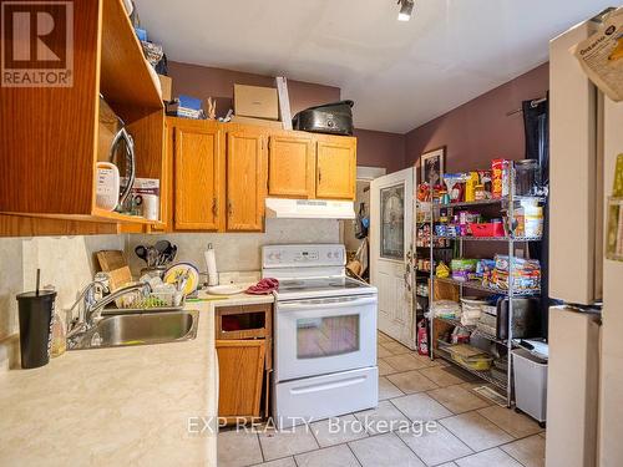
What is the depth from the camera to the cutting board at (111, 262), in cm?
193.4
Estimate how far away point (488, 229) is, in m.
2.49
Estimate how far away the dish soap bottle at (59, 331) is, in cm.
109.4
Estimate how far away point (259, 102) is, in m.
2.48
